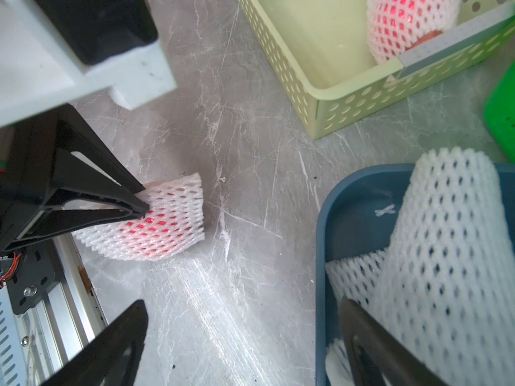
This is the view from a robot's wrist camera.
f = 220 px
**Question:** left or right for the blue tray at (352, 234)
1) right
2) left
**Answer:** 1)

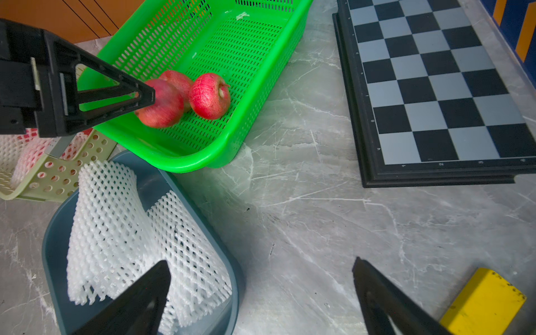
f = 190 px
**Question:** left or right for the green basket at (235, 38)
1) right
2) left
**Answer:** 2)

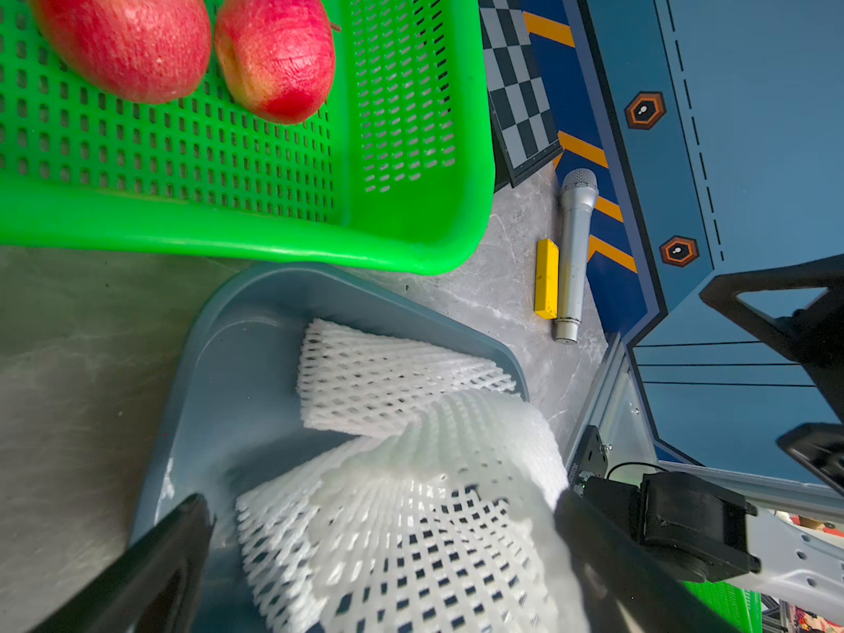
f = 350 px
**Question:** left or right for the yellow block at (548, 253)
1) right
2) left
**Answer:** 1)

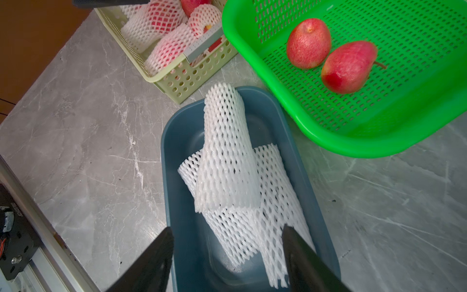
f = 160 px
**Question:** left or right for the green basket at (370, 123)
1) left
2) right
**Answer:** 2)

